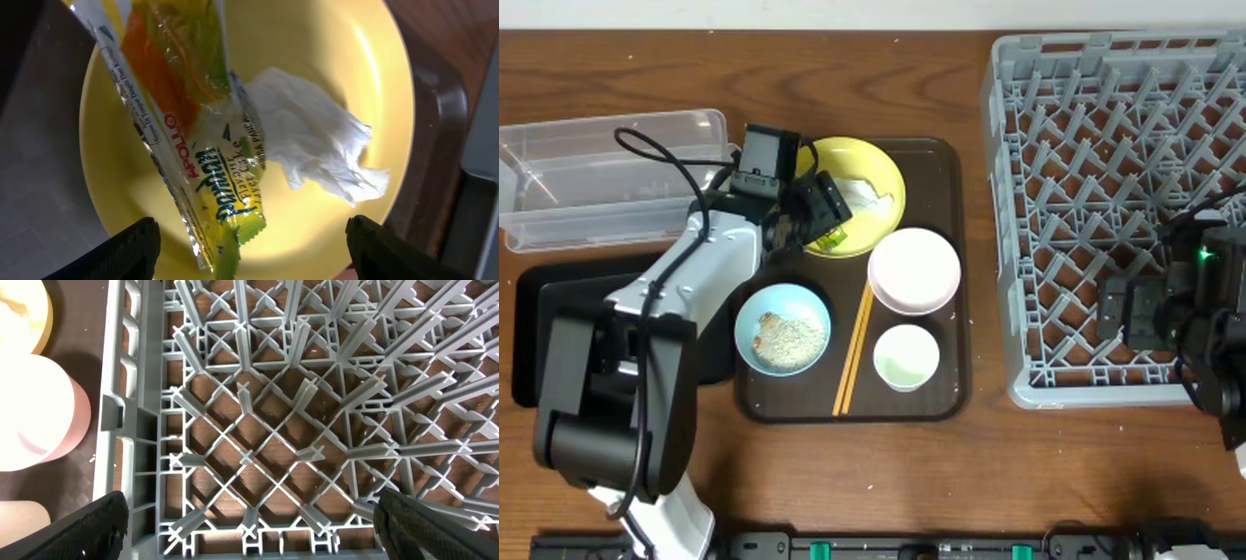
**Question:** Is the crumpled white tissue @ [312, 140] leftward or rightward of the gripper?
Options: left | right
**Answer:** right

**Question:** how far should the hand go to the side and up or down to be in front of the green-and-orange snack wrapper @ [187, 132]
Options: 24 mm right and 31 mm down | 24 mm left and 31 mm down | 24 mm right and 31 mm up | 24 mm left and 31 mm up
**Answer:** 24 mm left and 31 mm up

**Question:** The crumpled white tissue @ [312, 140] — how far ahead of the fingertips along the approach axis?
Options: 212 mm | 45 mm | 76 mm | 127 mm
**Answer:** 45 mm

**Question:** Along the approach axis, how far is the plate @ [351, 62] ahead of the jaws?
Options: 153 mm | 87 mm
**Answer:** 87 mm

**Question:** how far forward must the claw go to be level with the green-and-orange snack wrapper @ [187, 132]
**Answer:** 20 mm

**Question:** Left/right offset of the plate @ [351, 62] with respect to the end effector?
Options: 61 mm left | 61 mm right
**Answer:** 61 mm right

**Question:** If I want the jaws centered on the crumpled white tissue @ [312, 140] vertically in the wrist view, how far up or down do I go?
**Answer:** 16 mm up

